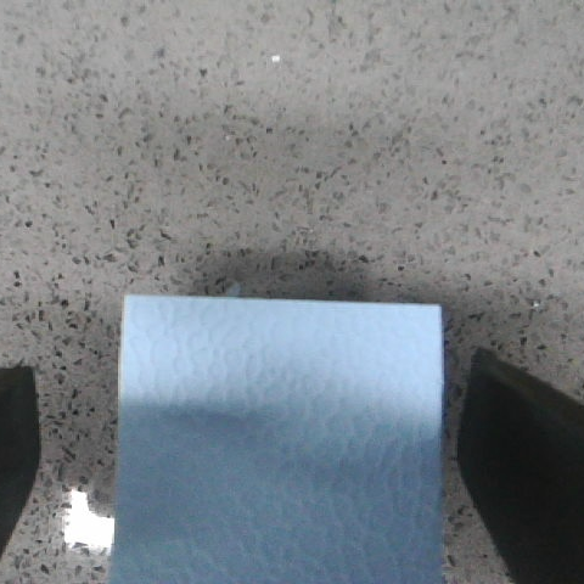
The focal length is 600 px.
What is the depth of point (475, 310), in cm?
17.2
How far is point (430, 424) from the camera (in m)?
0.108
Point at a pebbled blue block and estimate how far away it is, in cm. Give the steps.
Location: (280, 422)
Edges: (119, 439), (439, 448)
Span in pixels = √((439 - 119)² + (448 - 439)²) = 320 px
Real span ≈ 5.7 cm
Distance = focal length · real span / span in pixels = 600 · 5.7 / 320 = 10.7 cm
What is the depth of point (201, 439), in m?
0.108
